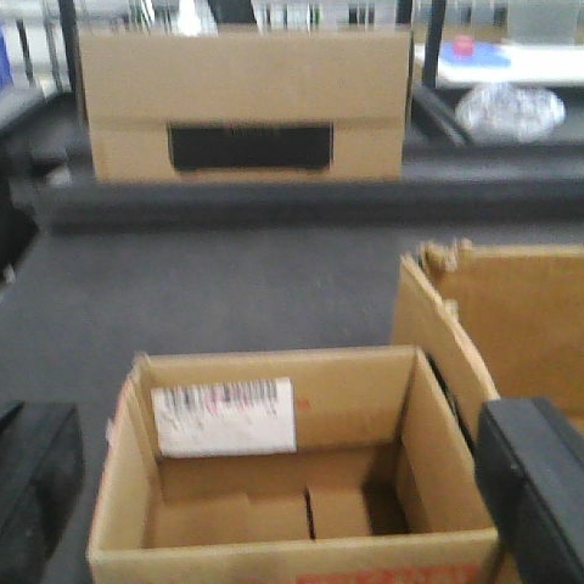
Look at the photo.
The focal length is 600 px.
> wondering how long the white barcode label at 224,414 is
0.097 metres
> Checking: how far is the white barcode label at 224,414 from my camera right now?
0.420 metres
